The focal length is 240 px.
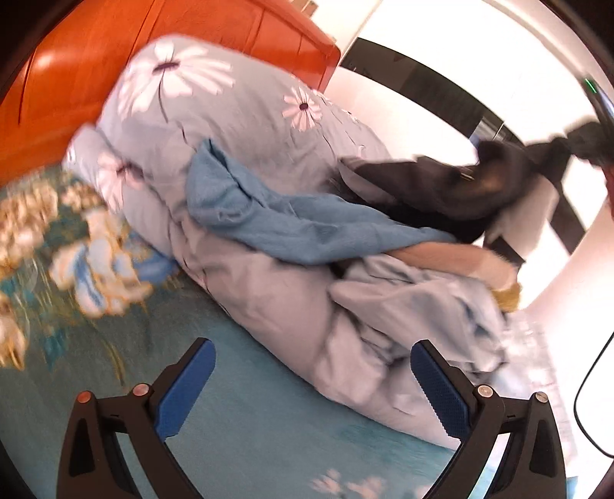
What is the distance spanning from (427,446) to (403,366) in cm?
14.4

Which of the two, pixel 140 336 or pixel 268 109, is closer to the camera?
pixel 140 336

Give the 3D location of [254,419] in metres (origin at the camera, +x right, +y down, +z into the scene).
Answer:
(-0.050, 0.135, 0.177)

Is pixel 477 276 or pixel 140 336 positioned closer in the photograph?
pixel 140 336

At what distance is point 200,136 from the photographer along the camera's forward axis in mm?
249

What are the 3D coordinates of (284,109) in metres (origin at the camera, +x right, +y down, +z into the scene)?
(-0.054, -0.334, 0.414)

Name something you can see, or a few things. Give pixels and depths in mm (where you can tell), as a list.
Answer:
- blue towel-like cloth (276, 222): 237 mm
- orange headboard (115, 50)
- teal flowered sheet (249, 422): 173 mm
- pale blue flowered duvet (238, 126): 319 mm

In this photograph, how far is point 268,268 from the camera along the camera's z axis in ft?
0.729

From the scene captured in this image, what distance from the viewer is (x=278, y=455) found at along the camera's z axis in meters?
0.160

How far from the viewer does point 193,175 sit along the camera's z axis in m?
0.221

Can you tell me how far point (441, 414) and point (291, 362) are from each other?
0.538 feet

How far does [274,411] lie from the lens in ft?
0.627

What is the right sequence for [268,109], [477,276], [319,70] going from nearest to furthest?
[477,276], [268,109], [319,70]

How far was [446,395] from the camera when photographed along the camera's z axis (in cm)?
7.0

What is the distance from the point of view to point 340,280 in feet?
0.828

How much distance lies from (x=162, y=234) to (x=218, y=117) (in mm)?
193

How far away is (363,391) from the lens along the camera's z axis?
19.4cm

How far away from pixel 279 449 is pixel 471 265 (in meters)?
0.270
